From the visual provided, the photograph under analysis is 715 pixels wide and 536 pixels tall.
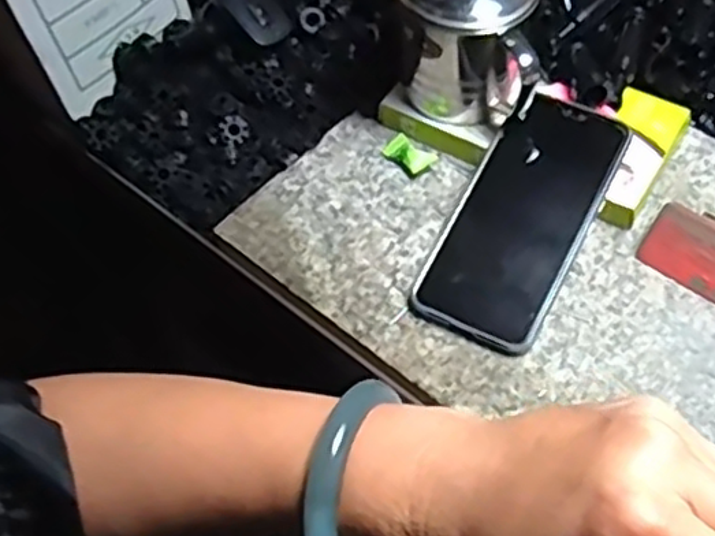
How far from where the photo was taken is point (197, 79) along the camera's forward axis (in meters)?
0.57

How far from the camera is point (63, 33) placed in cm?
54.0

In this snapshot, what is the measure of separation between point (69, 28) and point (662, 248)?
388 mm

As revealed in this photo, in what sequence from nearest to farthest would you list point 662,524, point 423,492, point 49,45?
point 662,524 → point 423,492 → point 49,45

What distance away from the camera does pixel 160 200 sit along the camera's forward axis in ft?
1.81

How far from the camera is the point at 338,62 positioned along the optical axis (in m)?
0.58

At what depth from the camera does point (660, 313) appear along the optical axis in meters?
0.45

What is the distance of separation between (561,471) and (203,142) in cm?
41.7

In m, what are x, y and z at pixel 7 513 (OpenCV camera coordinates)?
(-0.121, 0.086, 0.292)

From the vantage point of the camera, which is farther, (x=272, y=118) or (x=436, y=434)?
(x=272, y=118)

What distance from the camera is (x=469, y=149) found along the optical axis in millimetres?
537

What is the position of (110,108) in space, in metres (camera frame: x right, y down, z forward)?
(-0.166, -0.106, 0.584)

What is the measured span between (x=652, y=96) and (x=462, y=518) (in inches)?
15.06

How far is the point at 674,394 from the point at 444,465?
0.23 meters

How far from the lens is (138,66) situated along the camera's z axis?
0.58m

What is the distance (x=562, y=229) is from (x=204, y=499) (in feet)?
0.89

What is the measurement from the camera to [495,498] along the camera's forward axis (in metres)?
0.22

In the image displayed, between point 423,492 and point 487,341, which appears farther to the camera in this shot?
point 487,341

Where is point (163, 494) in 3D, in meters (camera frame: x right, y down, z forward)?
(-0.066, 0.078, 0.282)

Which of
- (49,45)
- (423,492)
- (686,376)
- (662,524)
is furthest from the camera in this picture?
(49,45)

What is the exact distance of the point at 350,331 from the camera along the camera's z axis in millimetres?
467

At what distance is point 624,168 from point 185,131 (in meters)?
0.29

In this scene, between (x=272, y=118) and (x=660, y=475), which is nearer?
(x=660, y=475)
